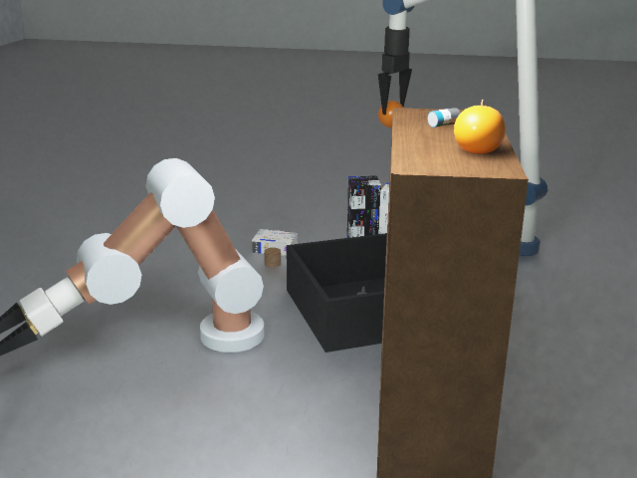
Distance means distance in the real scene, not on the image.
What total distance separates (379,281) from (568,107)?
214.7 centimetres

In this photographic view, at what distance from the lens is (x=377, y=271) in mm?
1924

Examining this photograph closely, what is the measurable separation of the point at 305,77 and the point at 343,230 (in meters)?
2.204

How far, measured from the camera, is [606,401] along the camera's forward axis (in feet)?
4.796

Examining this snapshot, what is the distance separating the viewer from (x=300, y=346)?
1.639 m

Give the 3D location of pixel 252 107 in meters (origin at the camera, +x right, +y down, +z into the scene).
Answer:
(-0.309, -0.617, 3.602)

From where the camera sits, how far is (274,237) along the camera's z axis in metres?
2.079

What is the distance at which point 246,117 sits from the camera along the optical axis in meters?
3.430

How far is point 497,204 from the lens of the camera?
1.042 meters

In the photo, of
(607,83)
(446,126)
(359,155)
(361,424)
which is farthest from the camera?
(607,83)

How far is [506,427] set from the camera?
1386 mm

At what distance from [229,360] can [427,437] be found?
52.2 centimetres

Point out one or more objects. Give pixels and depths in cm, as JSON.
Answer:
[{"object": "battery", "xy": [443, 117], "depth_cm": 125.7}, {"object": "cylinder", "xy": [272, 257], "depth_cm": 198.4}]

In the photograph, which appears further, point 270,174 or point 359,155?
point 359,155

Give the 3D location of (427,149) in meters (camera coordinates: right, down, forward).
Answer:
(0.162, -0.133, 1.148)

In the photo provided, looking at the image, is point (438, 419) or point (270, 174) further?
point (270, 174)

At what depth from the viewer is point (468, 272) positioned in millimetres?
1085

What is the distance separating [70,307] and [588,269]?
1.290 m
